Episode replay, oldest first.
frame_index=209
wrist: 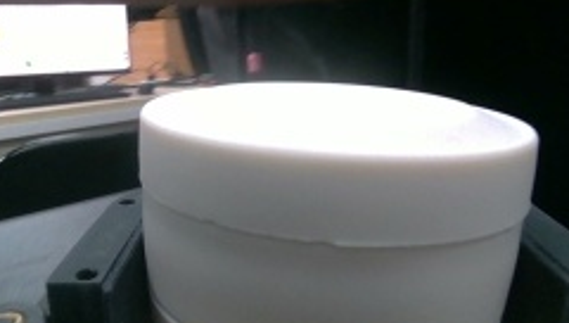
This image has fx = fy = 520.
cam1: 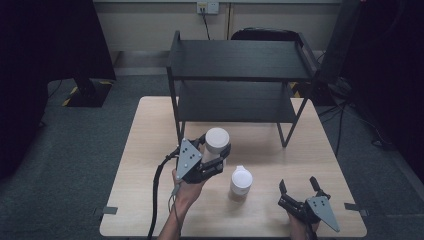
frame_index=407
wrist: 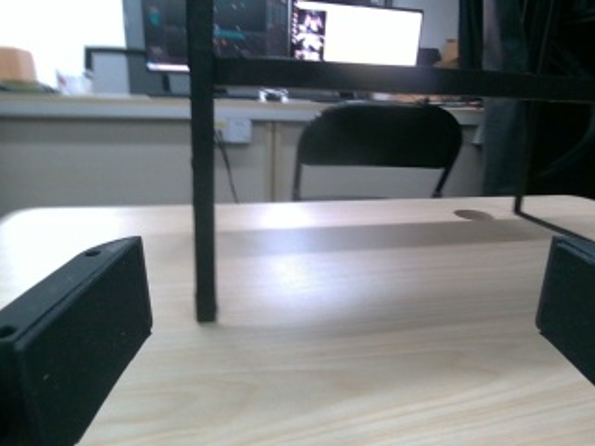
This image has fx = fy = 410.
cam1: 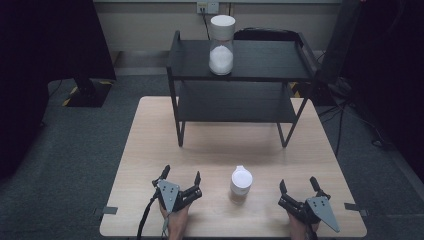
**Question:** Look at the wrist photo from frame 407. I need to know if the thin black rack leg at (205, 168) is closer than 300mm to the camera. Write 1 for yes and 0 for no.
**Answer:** 1

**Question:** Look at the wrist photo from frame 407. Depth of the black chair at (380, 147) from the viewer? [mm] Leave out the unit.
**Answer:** 1074

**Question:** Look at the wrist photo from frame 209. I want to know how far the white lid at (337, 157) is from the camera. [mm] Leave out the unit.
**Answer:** 56

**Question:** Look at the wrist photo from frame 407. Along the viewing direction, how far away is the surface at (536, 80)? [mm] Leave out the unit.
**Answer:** 283

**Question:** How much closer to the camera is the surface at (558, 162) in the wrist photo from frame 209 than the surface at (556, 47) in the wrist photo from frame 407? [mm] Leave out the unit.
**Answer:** 326

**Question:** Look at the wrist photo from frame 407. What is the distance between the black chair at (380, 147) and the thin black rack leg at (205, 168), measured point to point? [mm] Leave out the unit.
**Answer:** 895

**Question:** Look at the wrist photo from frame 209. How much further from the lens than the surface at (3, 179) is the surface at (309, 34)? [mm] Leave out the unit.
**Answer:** 765

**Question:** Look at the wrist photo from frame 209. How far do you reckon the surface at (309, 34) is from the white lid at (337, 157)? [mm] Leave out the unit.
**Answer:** 1649

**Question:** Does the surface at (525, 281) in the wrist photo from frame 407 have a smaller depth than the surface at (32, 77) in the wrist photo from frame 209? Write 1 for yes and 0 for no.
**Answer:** 1

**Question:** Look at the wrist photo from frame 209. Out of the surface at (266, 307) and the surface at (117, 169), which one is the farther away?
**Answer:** surface at (117, 169)

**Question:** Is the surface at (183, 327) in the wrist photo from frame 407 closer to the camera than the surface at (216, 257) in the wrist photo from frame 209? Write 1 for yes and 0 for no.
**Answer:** 0

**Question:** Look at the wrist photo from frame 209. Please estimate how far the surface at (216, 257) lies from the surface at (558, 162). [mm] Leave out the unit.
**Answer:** 1134

